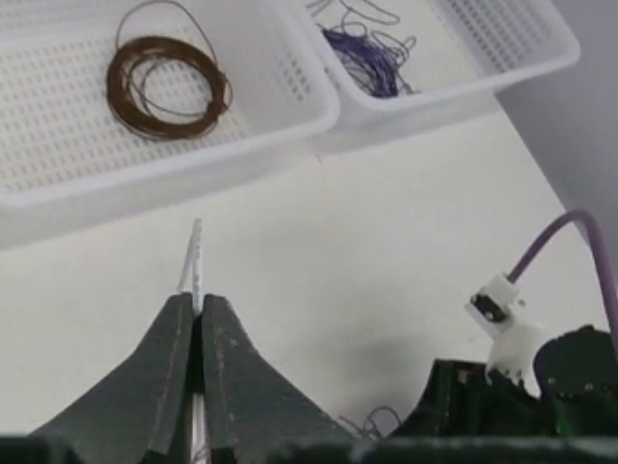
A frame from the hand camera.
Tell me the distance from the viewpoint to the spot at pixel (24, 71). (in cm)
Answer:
66.4 cm
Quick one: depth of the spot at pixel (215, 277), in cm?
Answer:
65.4 cm
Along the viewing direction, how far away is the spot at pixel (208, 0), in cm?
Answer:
75.9 cm
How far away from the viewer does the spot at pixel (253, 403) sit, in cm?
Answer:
8.8 cm
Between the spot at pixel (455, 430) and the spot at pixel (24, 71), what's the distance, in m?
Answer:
0.503 m
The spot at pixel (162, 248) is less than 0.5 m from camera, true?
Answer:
no
